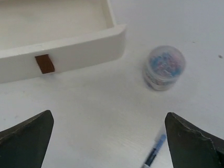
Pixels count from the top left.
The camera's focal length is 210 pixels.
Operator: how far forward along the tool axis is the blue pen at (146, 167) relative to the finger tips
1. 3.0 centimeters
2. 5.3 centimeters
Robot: 1.
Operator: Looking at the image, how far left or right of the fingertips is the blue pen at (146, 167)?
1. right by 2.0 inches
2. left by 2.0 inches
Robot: 1.
